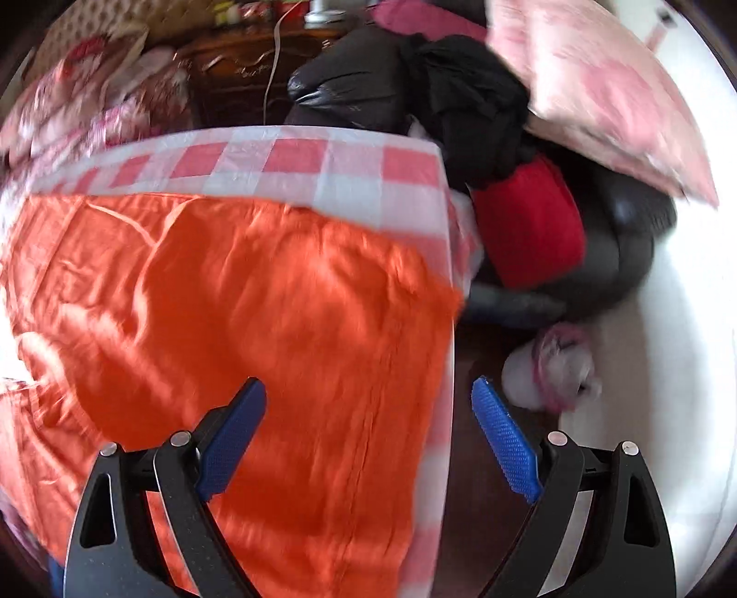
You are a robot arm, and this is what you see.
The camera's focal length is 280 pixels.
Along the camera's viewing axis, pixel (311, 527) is 5.4 in out.
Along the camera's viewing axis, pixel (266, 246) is 8.0 in out.
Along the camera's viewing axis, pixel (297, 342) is 7.1 in out.
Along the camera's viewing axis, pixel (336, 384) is 6.8 in out.
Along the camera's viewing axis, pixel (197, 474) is 2.3 in out.
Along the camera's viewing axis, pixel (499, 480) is 27.8 in out.
